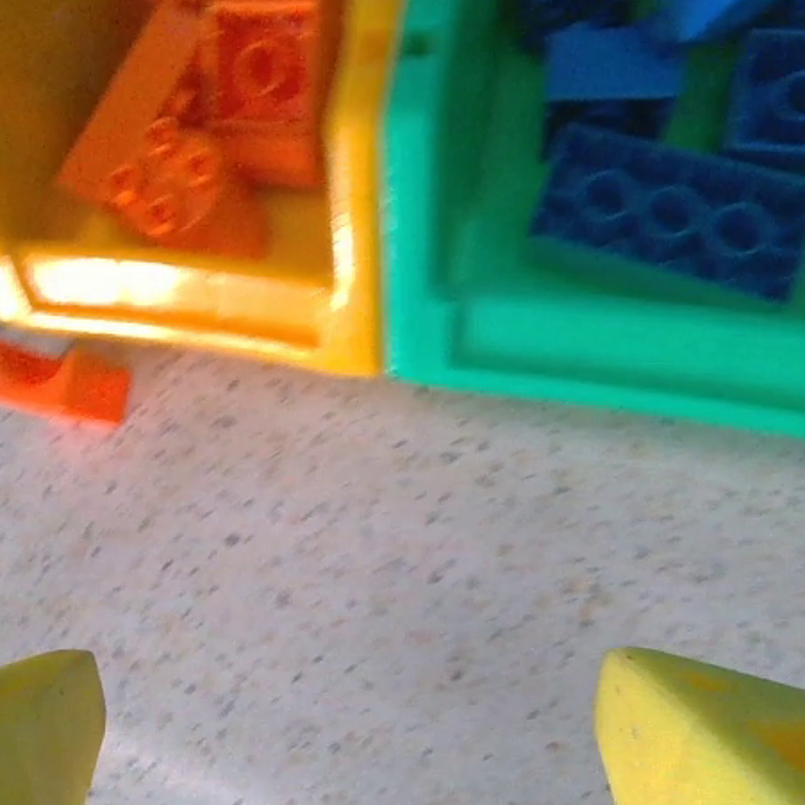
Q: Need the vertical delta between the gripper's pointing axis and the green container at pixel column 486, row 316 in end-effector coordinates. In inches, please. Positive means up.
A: +1.0
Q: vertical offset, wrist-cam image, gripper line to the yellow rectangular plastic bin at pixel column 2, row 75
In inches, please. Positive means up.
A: +2.9
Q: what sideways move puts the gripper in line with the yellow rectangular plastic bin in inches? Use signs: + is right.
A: -3.6
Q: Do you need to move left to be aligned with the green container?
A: No.
